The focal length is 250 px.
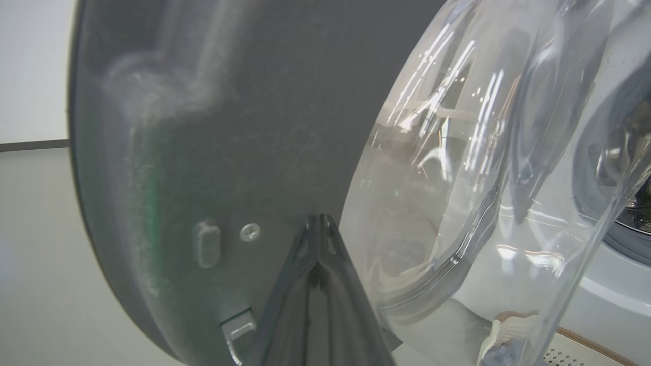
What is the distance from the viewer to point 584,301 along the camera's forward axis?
38.9 centimetres
